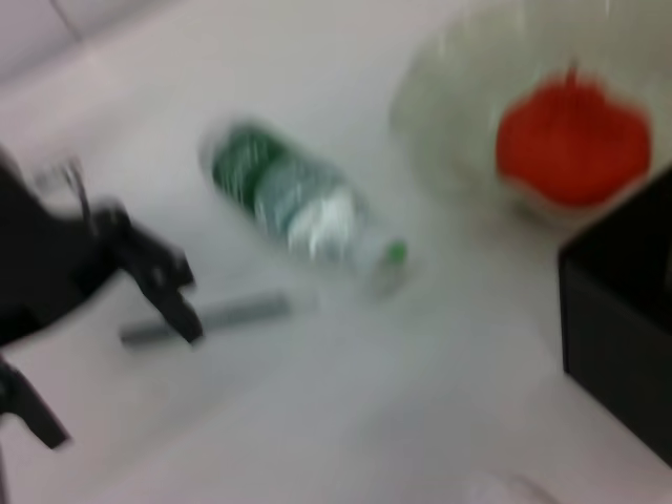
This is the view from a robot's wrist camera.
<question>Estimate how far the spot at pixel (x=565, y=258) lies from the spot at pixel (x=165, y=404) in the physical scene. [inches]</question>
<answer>That's roughly 9.9 in.</answer>
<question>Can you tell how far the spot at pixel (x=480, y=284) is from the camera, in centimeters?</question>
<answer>The depth is 37.3 cm.</answer>
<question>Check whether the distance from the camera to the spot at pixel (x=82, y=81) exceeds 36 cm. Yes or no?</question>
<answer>yes</answer>
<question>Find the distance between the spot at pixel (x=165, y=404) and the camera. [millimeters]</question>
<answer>Looks like 382 mm.</answer>
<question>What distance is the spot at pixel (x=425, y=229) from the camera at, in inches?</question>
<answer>Somewhere near 16.2 in.</answer>
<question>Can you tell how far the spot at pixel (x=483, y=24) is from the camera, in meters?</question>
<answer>Somewhere near 0.456 m.</answer>
